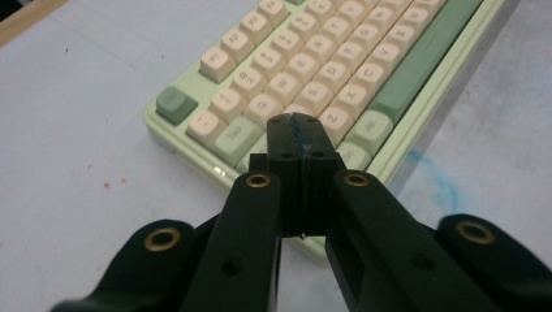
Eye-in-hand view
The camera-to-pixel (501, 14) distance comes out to 8.2 in.
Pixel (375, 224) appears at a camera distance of 2.5 in.
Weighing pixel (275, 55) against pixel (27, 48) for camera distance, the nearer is pixel (275, 55).
